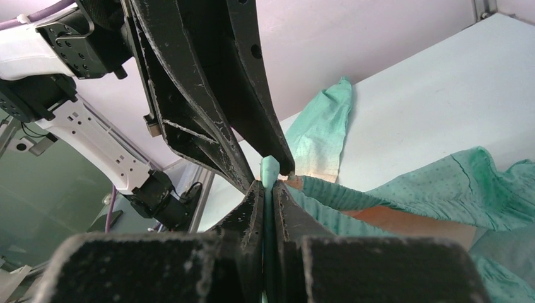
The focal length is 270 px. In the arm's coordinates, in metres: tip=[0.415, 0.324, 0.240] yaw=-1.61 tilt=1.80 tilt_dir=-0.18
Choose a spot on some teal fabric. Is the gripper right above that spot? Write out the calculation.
Teal fabric: pixel (315, 135)
Where the gripper would land: below the picture
Offset right in the picture ≈ -0.022 m
Offset up in the picture ≈ 0.369 m
Picture right, in the arm's axes = (cos(yaw), sin(yaw)) = (cos(-1.61), sin(-1.61)) = (-0.039, -0.999)
Picture up, in the arm's axes = (-sin(yaw), cos(yaw)) = (0.999, -0.039)
Move = offset right × picture right + offset up × picture up = -0.022 × (-0.039, -0.999) + 0.369 × (0.999, -0.039) = (0.369, 0.008) m
New position = tip + move = (0.415, 0.324) + (0.369, 0.008) = (0.784, 0.332) m
Distance to move = √(0.369² + 0.008²) = 0.369 m
Lined up (within 0.02 m)? 0.369 ≥ 0.02, so no
